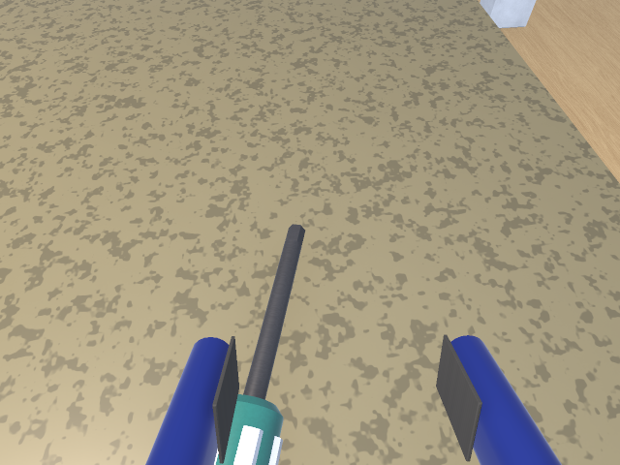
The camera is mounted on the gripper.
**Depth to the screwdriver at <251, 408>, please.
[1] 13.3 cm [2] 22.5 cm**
[1] 13.3 cm

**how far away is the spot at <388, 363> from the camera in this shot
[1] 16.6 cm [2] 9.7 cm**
[1] 16.6 cm

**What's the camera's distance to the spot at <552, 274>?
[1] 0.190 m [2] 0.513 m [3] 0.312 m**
[1] 0.190 m

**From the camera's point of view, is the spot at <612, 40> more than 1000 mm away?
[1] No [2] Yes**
[2] Yes

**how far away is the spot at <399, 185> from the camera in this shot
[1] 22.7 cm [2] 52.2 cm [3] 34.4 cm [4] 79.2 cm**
[1] 22.7 cm

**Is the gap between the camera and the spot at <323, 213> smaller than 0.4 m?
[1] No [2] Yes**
[2] Yes

